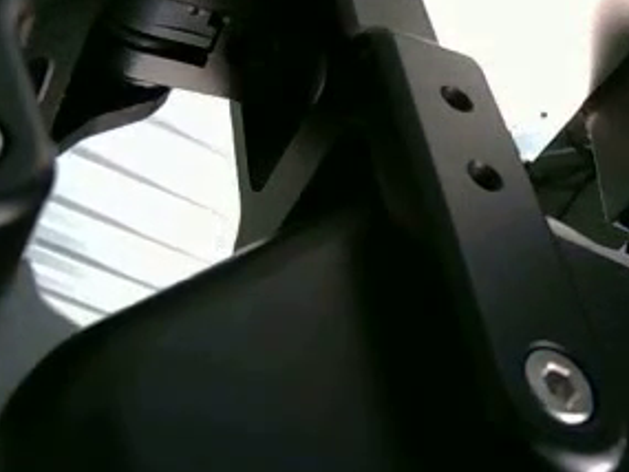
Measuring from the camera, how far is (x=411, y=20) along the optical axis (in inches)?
4.04

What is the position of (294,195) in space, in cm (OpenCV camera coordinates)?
(-0.2, -0.5, 10.6)

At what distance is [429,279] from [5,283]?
0.110ft

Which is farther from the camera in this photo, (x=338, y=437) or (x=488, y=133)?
(x=488, y=133)

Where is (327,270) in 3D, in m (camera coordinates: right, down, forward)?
(0.001, 0.003, 0.079)

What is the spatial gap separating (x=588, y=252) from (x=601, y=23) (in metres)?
0.071

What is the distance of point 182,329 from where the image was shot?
69 millimetres

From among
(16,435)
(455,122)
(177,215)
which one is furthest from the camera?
(177,215)

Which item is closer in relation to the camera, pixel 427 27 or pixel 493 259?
pixel 493 259

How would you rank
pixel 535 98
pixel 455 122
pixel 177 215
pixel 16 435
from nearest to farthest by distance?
pixel 16 435, pixel 455 122, pixel 535 98, pixel 177 215

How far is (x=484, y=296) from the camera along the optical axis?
0.072 m

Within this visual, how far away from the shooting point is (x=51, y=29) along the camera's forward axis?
89mm

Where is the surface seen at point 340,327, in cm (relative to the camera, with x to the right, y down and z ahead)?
(0.2, 0.8, 7.5)

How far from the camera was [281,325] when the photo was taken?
73 mm

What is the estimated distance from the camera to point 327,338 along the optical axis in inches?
2.90

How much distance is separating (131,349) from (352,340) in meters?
0.018

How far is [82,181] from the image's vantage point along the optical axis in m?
0.461

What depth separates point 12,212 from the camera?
0.067 metres

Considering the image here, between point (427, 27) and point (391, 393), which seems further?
point (427, 27)

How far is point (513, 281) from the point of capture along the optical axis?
75mm

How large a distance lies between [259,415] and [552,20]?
0.106m

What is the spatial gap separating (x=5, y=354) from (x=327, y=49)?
0.051 meters
